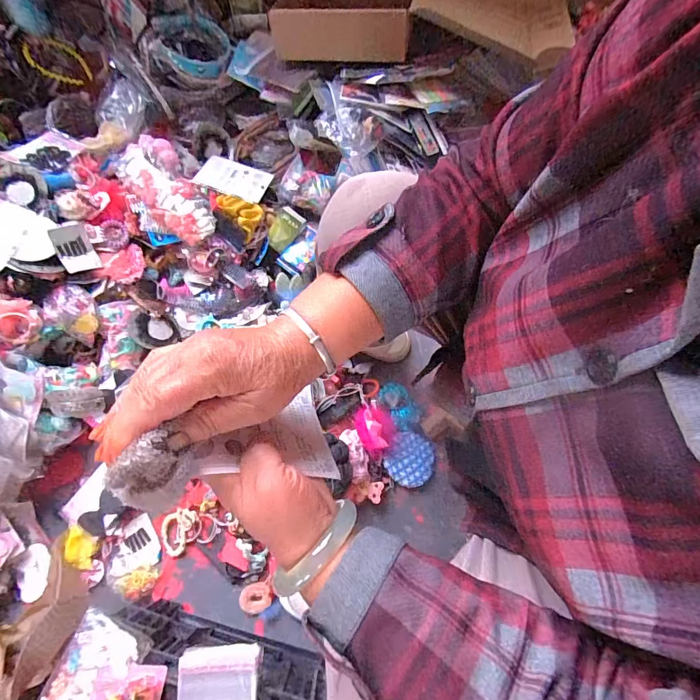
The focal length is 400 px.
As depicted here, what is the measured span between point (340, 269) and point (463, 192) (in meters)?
0.111

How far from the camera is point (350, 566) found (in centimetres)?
25.1

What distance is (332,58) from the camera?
0.830 metres

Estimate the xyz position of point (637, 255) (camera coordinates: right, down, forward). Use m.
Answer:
(0.124, -0.041, 0.174)

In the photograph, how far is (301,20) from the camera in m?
0.782

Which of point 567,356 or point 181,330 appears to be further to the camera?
point 181,330

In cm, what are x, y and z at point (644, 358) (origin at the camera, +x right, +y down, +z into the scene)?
(12.9, 0.4, 17.7)

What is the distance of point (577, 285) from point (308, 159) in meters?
0.855

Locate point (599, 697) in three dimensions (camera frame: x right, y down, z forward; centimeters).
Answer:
(13.5, 18.8, 21.8)

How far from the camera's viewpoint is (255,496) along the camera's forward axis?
24.3 cm

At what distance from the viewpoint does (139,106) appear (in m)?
0.939

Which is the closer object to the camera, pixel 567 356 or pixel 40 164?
pixel 567 356

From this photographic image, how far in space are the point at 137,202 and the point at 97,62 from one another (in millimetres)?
547

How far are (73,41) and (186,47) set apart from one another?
0.355 meters

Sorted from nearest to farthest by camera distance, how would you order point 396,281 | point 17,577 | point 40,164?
1. point 396,281
2. point 17,577
3. point 40,164

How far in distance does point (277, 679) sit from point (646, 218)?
2.360ft

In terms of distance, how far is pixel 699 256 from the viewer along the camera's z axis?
138 mm

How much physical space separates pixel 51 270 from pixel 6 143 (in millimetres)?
346

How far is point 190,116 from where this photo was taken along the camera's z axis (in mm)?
1006

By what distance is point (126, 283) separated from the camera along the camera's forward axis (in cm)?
79.4

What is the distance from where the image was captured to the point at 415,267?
0.300m

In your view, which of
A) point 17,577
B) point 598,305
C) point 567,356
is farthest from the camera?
point 17,577
